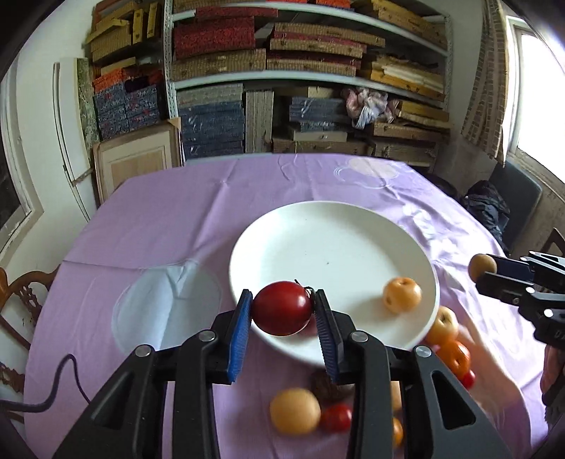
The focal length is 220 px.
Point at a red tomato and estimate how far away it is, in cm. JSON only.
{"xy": [283, 308], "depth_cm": 10.5}
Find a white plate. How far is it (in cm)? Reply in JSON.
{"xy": [371, 226], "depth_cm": 32.2}
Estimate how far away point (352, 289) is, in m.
0.248
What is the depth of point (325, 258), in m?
0.289
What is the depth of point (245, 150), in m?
1.272
